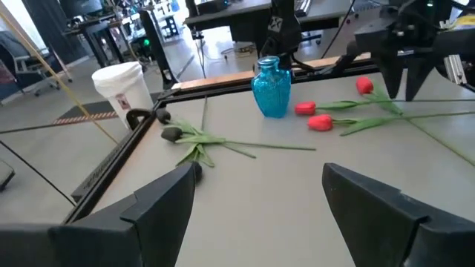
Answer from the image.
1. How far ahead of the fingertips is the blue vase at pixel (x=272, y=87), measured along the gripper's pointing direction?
16.1 in
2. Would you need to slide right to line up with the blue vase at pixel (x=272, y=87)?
yep
